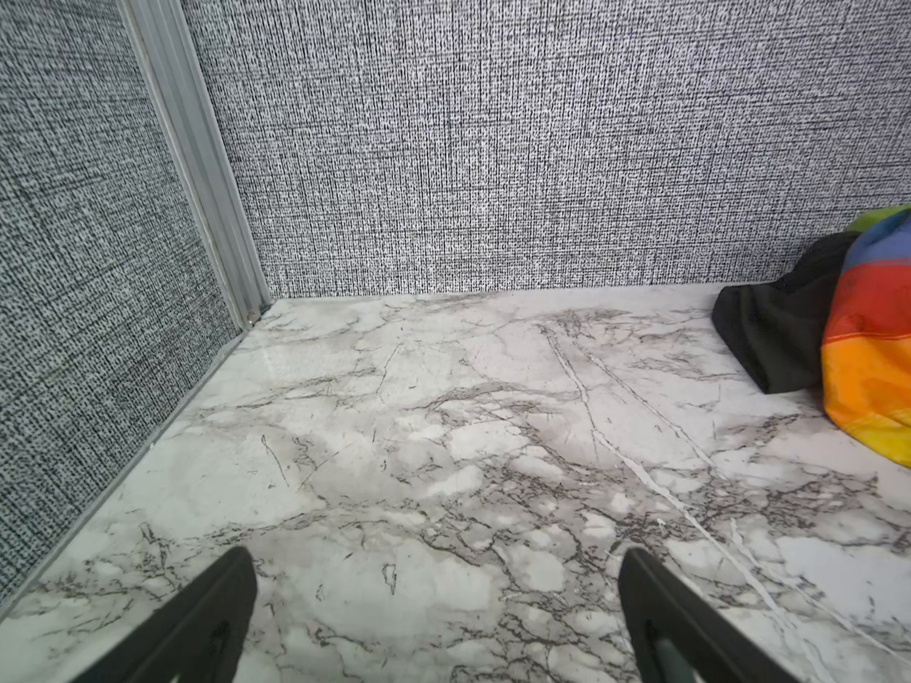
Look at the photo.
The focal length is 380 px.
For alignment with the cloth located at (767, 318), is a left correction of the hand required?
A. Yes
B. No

B

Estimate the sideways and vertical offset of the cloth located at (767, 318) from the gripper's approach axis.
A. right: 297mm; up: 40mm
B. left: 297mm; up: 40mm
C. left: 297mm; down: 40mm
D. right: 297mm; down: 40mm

D

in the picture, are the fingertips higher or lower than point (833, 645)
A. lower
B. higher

B

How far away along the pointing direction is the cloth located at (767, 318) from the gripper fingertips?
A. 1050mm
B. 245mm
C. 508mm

B

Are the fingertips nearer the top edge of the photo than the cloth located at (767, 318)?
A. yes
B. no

B

